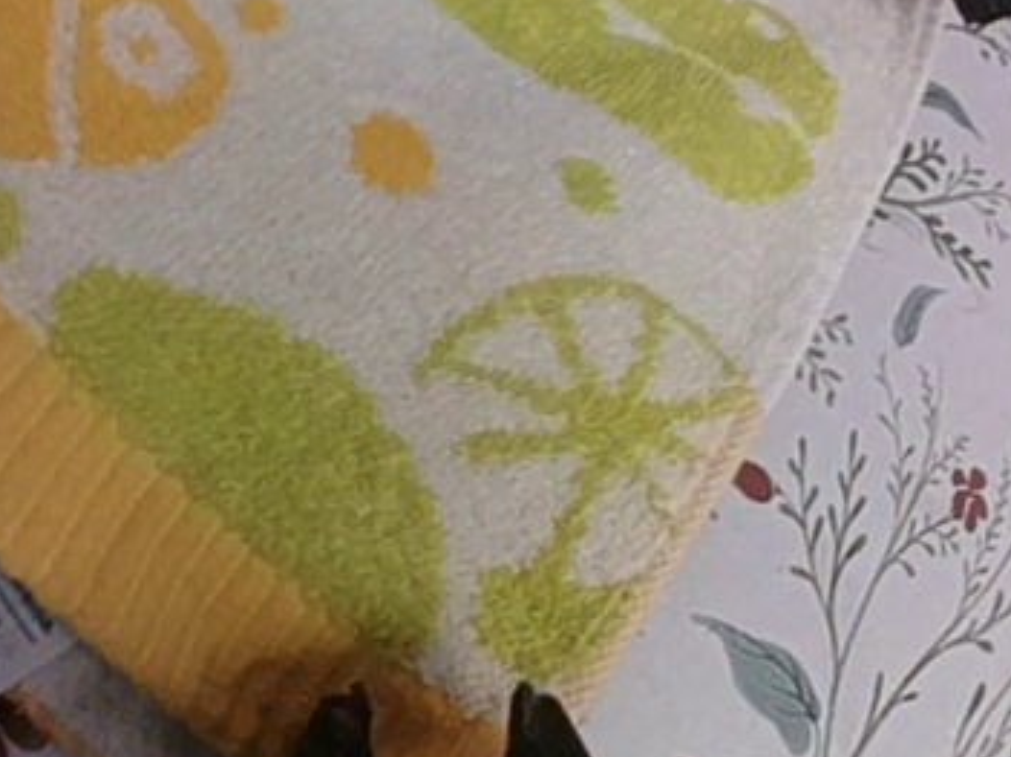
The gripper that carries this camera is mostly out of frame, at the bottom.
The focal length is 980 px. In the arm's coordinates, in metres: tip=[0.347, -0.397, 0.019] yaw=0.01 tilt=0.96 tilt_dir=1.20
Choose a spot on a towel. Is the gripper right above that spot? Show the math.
Towel: at (309, 194)
Where the gripper would land: (379, 722)
Offset right in the image ≈ -0.016 m
Offset up in the image ≈ 0.058 m
Image right, in the arm's axes = (cos(yaw), sin(yaw)) = (cos(0.01), sin(0.01)) = (1.000, 0.010)
Image up, in the arm's axes = (-sin(yaw), cos(yaw)) = (-0.010, 1.000)
Move = offset right × image right + offset up × image up = -0.016 × (1.000, 0.010) + 0.058 × (-0.010, 1.000) = (-0.017, 0.058) m
New position = tip + move = (0.347, -0.397) + (-0.017, 0.058) = (0.330, -0.339) m
Length of the move = √((-0.017)² + 0.058²) = 0.060 m
Lined up (within 0.02 m)? 0.060 ≥ 0.02, so no
